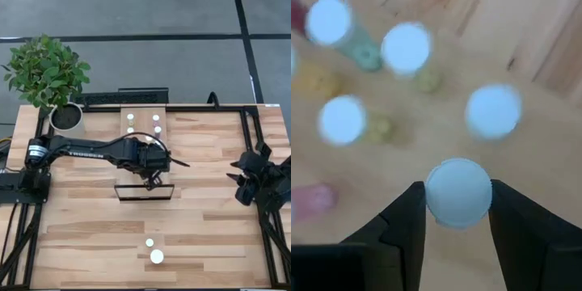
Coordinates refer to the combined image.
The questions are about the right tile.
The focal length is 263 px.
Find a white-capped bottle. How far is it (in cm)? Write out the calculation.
Position in the image: (458, 192)
Opposite edges: (458, 158), (458, 228)
Size in pixels = 228 - 158 = 70 px
Physical size ≈ 2.7 cm
Depth = focal length · physical size / size in pixels = 263 · 2.7 / 70 = 10.1 cm
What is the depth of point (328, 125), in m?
0.142
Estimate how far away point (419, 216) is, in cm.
8.0
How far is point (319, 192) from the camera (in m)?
0.190
